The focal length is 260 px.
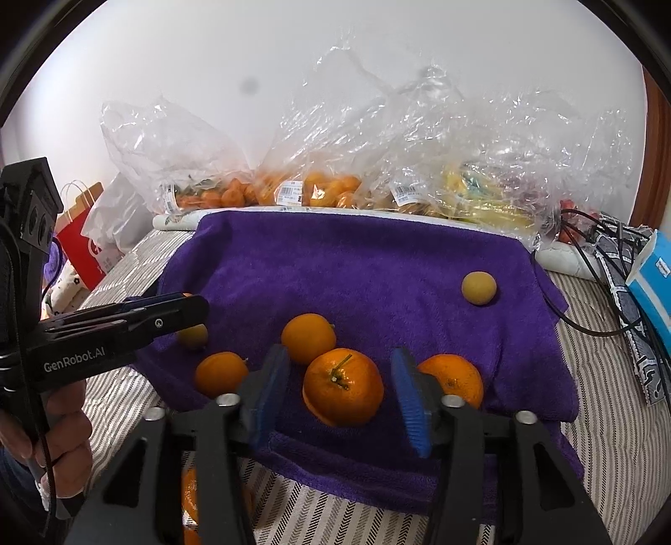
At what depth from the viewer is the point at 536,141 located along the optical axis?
0.192 metres

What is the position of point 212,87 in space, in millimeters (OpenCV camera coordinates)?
(-237, -368, 329)

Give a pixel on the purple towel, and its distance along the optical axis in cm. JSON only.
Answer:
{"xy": [357, 268], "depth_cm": 23.5}

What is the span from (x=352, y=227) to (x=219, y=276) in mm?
148

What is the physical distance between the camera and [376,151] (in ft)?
0.987

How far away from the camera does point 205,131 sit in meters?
0.309

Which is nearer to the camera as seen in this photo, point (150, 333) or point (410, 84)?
point (150, 333)

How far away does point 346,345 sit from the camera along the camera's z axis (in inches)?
6.93

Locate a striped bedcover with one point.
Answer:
[604, 377]

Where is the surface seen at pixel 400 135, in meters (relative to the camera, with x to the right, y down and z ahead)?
(0.076, -0.188, 0.279)

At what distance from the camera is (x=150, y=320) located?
107 mm

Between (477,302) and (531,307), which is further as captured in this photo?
(477,302)

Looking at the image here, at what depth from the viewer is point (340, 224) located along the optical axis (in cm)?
25.2

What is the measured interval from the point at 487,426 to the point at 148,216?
0.668 metres

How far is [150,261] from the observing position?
320 millimetres

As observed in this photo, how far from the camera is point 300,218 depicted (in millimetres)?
264

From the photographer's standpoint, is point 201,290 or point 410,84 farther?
point 410,84

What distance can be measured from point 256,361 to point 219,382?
0.040 metres

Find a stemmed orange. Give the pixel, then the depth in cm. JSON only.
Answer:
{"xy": [343, 386], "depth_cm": 11.6}

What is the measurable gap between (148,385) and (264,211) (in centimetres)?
22.2
